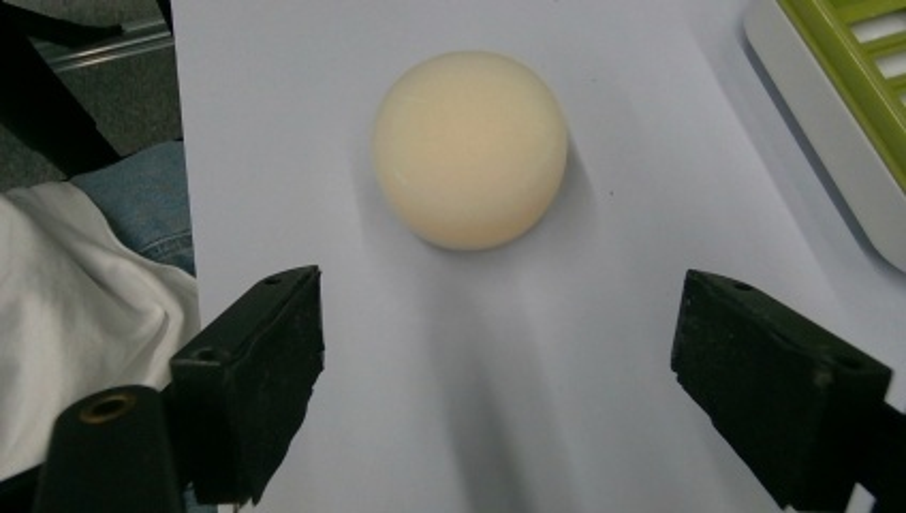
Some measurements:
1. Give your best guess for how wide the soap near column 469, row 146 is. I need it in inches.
Approx. 2.4 inches
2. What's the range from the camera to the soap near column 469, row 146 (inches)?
Approx. 5.6 inches
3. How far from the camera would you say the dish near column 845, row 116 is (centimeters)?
Approx. 15.1 centimeters
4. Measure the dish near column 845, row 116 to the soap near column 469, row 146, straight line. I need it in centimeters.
Approx. 12.5 centimeters
